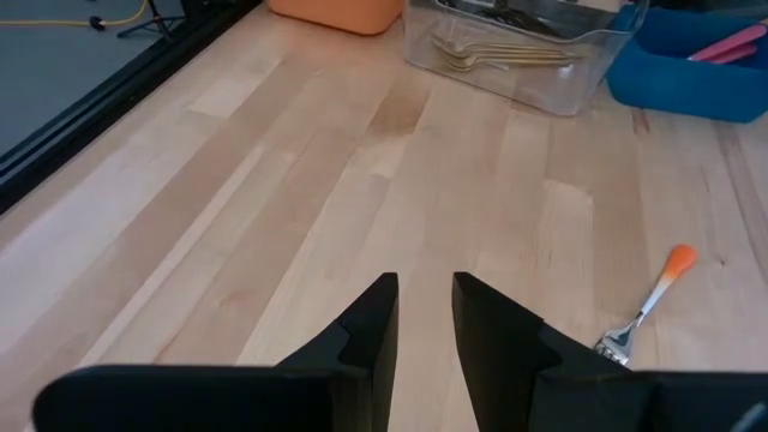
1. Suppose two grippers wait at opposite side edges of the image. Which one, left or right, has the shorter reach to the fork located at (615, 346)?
right
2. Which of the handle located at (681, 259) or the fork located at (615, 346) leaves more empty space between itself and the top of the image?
the fork
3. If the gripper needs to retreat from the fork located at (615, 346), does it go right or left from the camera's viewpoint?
left
